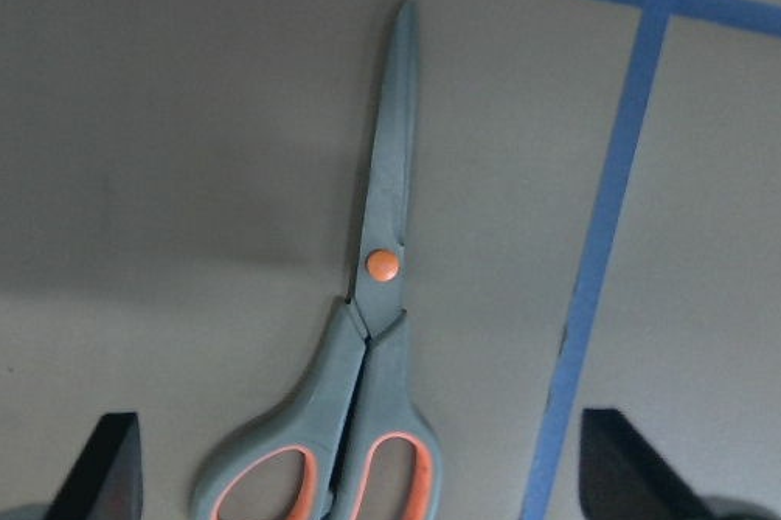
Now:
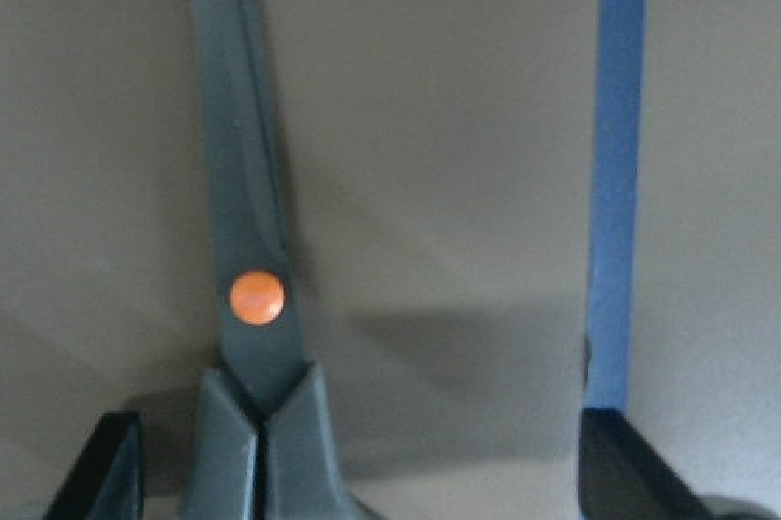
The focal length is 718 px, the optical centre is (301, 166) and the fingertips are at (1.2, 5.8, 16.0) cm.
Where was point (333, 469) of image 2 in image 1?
[405, 377]
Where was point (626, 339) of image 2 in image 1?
[590, 330]
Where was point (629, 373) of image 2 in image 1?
[588, 353]
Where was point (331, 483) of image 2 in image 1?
[403, 385]
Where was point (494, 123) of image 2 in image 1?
[539, 182]
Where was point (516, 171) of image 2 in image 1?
[546, 213]
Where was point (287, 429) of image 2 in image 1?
[383, 348]
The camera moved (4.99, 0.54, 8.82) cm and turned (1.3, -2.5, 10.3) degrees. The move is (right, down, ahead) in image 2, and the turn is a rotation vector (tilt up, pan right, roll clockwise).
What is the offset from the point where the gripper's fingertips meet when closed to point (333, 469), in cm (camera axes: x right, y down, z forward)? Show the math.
In image 1: (405, 377)
Lens distortion: small
Corrected for the turn = (405, 377) rotated by (-1.3, 2.5, -10.3) degrees = (476, 371)
Disparity in x = 476 - 333 = 143 px
Pixels from centre = 476 - 301 = 175 px
Depth = (focal length * move right - pixels from centre * move ahead) / disparity = (718 * 4.99 - 175 * 8.82) / 143 = (3582.82 - 1543.5) / 143 = 2039.32 / 143 = 14.3 cm
Right of the camera = (x - centre x) * depth / focal length = (333 - 301) * 14.3 / 718 = 0.6 cm
Down from the camera = (y - centre y) * depth / focal length = (469 - 166) * 14.3 / 718 = 6.0 cm
Offset = (right, down, depth) - fingertips = (0.6, 6.0, 14.3) - (1.2, 5.8, 16.0) = (-0.6, 0.2, -1.7) cm
Between the fingers? yes
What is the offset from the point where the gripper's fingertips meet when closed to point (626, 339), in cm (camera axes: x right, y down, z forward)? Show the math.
In image 1: (590, 330)
Lens distortion: small
Corrected for the turn = (590, 330) rotated by (-1.3, 2.5, -10.3) degrees = (655, 292)
Disparity in y = 292 - 339 = -47 px
Pixels from centre = 292 - 166 = 126 px
Depth = (focal length * move down - pixels from centre * move ahead) / disparity = (718 * 0.54 - 126 * 8.82) / (-47) = (387.72 - 1111.32) / (-47) = -723.6 / (-47) = 15.4 cm
Right of the camera = (x - centre x) * depth / focal length = (626 - 301) * 15.4 / 718 = 7.0 cm
Down from the camera = (y - centre y) * depth / focal length = (339 - 166) * 15.4 / 718 = 3.7 cm
Offset = (right, down, depth) - fingertips = (7.0, 3.7, 15.4) - (1.2, 5.8, 16.0) = (5.8, -2.1, -0.6) cm
Between the fingers? no
